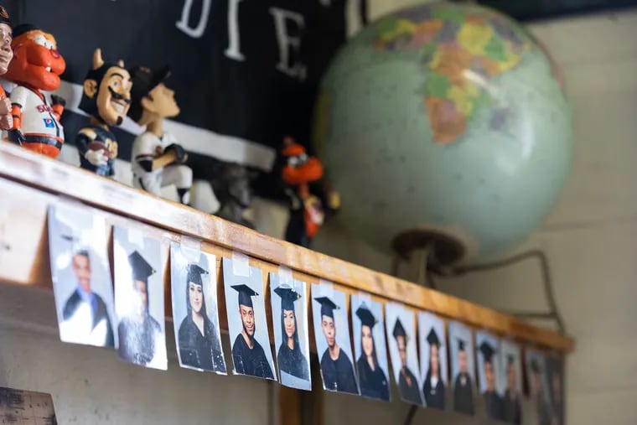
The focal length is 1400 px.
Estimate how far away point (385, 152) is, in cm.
134.4
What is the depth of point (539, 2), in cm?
166.2
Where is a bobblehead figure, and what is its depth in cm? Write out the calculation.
Position in the image: (155, 141)
Endpoints: (143, 67), (182, 203)
Size in pixels = sqrt((182 - 143)^2 + (203 - 67)^2) = 141 px
Actual size ≈ 11.6 cm
Depth = focal length * actual size / size in pixels = 1400 * 11.6 / 141 = 115.2 cm
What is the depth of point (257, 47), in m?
1.457
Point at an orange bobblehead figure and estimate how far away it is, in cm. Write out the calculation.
Position in the image: (29, 89)
Endpoints: (31, 25), (39, 152)
Size in pixels = sqrt((39 - 31)^2 + (152 - 25)^2) = 127 px
Actual size ≈ 9.3 cm
Depth = focal length * actual size / size in pixels = 1400 * 9.3 / 127 = 102.5 cm
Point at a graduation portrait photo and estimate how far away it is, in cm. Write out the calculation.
Position in the image: (81, 277)
Endpoints: (71, 206), (91, 344)
Size in pixels = sqrt((91 - 71)^2 + (344 - 206)^2) = 139 px
Actual size ≈ 9.1 cm
Depth = focal length * actual size / size in pixels = 1400 * 9.1 / 139 = 91.7 cm
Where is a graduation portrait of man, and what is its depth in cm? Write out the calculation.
Position in the image: (141, 321)
Endpoints: (137, 251), (144, 365)
Size in pixels = sqrt((144 - 137)^2 + (365 - 251)^2) = 114 px
Actual size ≈ 7.8 cm
Depth = focal length * actual size / size in pixels = 1400 * 7.8 / 114 = 95.8 cm
